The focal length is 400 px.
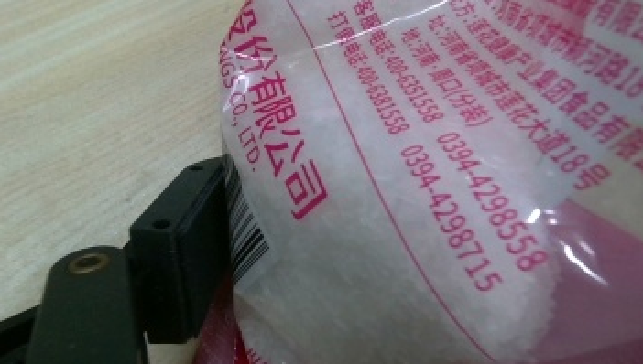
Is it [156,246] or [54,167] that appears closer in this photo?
[156,246]

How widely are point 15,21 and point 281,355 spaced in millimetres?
132

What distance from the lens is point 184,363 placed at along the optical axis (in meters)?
0.08

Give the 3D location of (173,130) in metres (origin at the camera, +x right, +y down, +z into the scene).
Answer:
(-0.044, -0.015, 0.119)

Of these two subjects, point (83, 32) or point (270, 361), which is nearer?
point (270, 361)

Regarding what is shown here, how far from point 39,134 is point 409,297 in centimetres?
10.8

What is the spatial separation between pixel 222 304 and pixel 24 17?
11.5cm

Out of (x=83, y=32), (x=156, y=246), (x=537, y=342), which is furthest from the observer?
(x=83, y=32)

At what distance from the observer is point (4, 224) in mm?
94

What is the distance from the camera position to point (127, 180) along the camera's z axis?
10.7 cm

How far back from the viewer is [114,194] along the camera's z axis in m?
0.10

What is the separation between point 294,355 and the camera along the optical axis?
0.07 meters

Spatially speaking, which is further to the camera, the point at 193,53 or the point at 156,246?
the point at 193,53

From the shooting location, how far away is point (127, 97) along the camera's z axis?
120 millimetres

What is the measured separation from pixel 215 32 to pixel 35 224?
0.284 ft

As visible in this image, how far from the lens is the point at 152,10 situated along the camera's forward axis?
142 millimetres

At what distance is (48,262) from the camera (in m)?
0.09

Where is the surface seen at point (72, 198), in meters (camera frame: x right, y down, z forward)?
(-0.063, 0.004, 0.101)

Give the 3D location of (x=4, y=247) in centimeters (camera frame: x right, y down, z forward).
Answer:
(-7.3, 1.5, 9.1)

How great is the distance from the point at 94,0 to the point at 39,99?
0.05 meters

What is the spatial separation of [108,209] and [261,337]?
5.9cm

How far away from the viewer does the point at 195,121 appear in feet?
0.40

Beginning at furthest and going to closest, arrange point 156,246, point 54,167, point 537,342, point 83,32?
point 83,32
point 54,167
point 156,246
point 537,342
